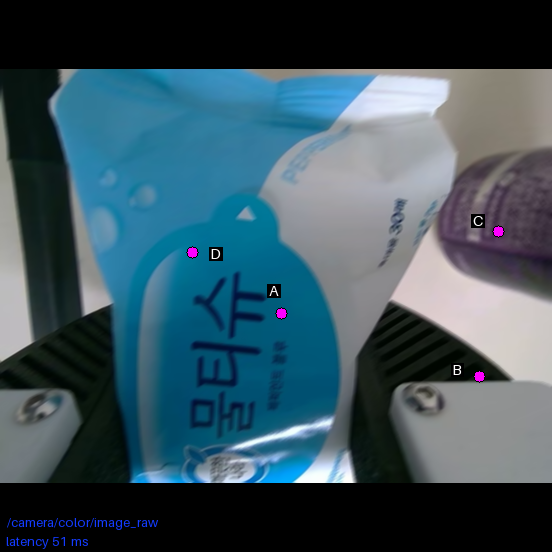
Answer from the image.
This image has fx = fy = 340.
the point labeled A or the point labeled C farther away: The point labeled C
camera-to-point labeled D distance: 6.4 centimeters
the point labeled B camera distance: 7.3 centimeters
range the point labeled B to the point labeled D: 6.6 centimeters
